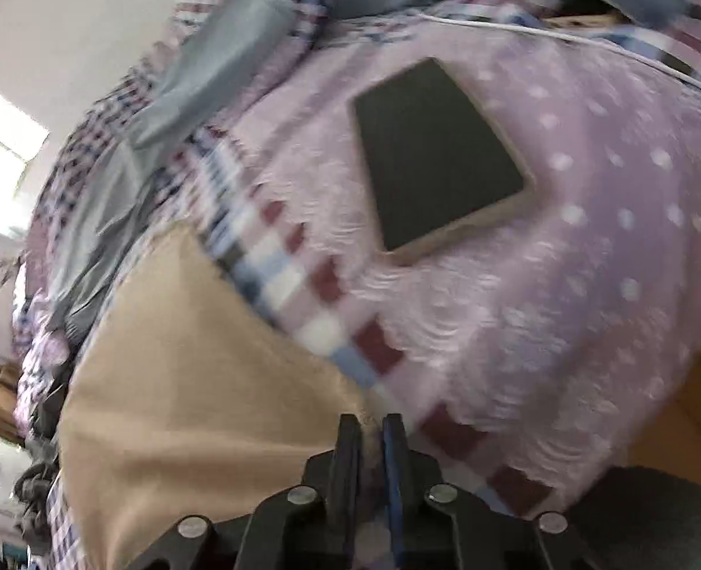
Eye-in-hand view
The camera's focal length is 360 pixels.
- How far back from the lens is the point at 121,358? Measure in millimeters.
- 232 mm
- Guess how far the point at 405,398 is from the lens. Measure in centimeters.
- 12.9 cm
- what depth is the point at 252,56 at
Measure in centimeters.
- 58.5 cm
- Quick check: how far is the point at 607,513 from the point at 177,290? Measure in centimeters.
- 27.1 cm
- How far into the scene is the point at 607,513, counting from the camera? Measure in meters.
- 0.098 m
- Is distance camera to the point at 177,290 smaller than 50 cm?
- Yep
